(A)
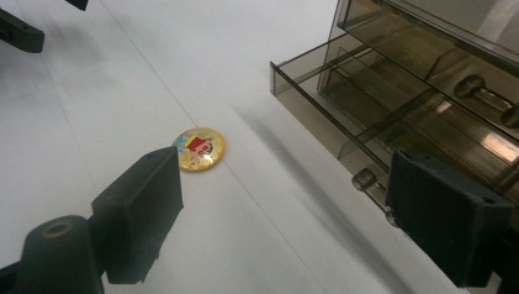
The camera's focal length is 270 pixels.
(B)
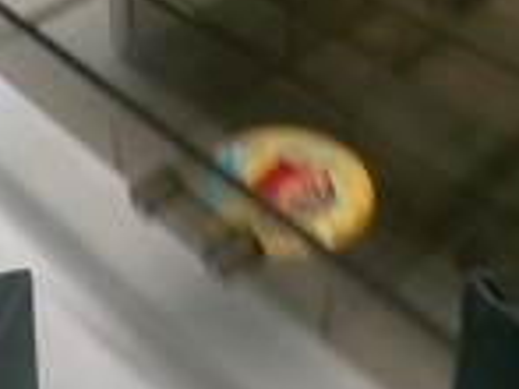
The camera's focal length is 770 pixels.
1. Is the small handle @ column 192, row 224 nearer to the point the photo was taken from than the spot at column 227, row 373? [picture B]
yes
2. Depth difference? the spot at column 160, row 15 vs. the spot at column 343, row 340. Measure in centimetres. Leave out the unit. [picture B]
10.6
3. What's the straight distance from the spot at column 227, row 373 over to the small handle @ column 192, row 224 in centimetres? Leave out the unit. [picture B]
5.0
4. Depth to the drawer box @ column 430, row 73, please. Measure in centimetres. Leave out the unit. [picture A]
16.0
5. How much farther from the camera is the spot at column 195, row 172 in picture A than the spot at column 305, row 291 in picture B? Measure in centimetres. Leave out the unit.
4.4
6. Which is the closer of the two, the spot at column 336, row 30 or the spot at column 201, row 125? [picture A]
spot at column 336, row 30
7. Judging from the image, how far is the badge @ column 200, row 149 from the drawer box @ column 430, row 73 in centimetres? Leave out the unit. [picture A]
16.6
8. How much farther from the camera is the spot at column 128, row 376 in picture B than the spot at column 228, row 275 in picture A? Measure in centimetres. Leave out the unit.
3.2
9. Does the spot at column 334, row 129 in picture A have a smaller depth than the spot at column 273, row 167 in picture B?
yes
